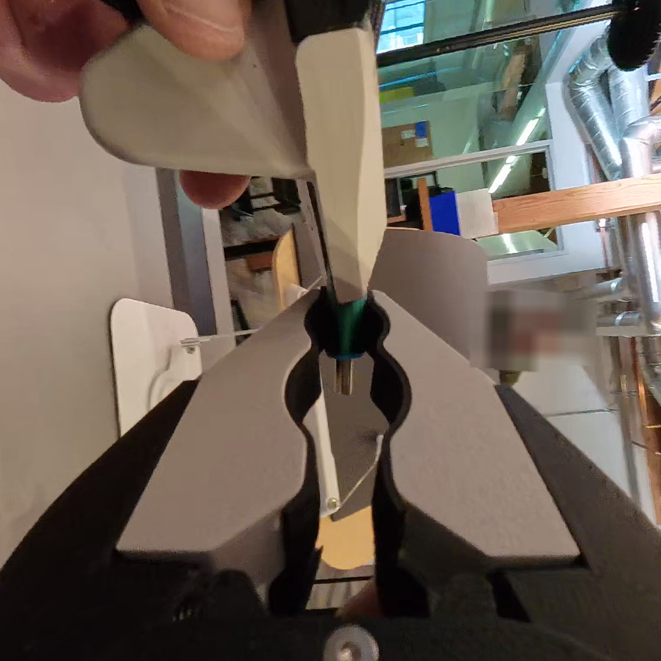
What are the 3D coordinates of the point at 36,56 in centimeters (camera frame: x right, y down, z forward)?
(-7.0, -6.5, 11.5)

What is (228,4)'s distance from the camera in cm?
8.6

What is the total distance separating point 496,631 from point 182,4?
0.106 m

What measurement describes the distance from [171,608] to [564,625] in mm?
48

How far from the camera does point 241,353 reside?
0.340ft

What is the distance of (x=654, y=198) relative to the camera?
101.81 inches

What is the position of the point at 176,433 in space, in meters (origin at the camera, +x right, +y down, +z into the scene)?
(-0.027, 0.019, 0.083)

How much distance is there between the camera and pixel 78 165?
1.372ft

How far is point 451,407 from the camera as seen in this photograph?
0.288 feet

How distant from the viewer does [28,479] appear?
318 mm

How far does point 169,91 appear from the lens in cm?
9.5

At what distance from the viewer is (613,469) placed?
14.324 ft

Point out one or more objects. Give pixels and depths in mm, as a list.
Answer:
- green plug (346, 325): 121 mm
